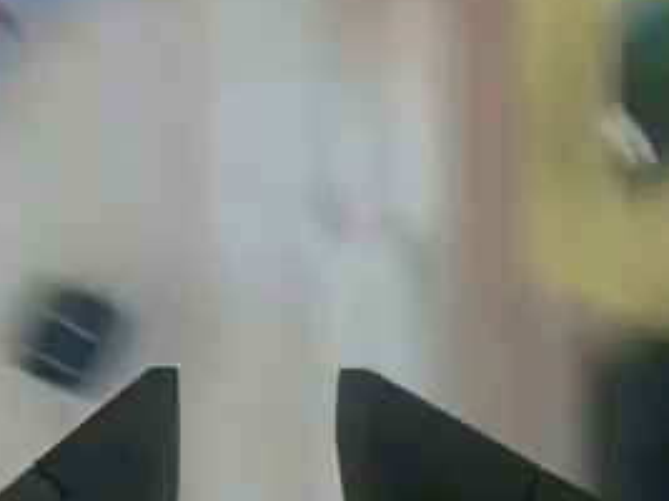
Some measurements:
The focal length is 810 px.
farther from camera: pixel (86,156) or the cube at (66,334)? pixel (86,156)
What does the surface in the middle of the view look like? It is a pale, whitish surface, too blurred to show much detail.
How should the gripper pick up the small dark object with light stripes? Gently, by two opposite sides.
In this picture, how far from the camera is pixel (51,286)? roughly 0.29 m
I want to know how far the cube at (66,334) is from pixel (86,156). roughly 0.08 m
How far does pixel (241,23) lie from the point of view of this shot? roughly 0.31 m
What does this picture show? It is a blurry view past two dark gripper fingers, with a small dark blocky object on a pale surface at left and a yellow area with dark shapes at right.
